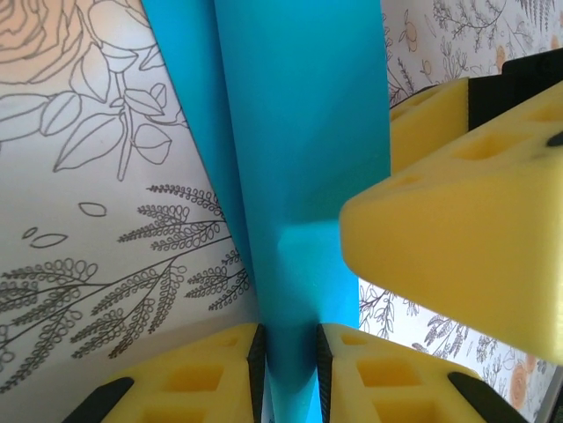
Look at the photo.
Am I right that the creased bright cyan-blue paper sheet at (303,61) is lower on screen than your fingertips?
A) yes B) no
B
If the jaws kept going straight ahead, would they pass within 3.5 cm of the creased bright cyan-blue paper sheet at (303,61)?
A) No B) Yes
A
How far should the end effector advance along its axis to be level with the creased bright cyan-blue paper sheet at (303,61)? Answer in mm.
19 mm
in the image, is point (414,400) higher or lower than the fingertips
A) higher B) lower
B
